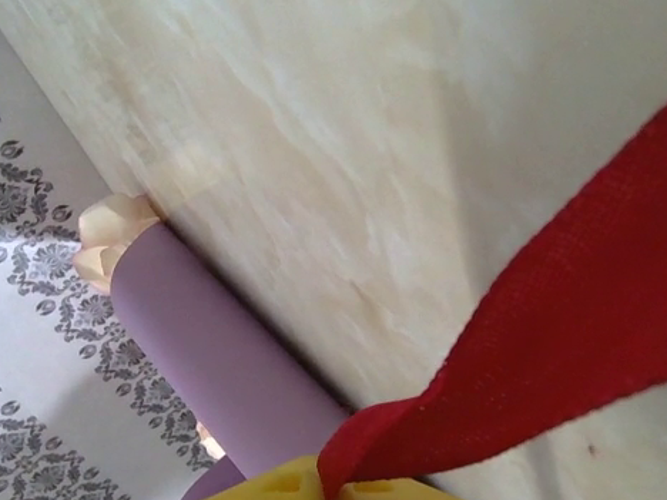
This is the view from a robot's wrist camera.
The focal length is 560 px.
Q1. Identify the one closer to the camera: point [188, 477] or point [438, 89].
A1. Point [438, 89], by the look of it.

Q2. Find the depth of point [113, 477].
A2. It's about 560 mm away.

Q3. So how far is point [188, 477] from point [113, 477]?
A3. Around 93 mm.

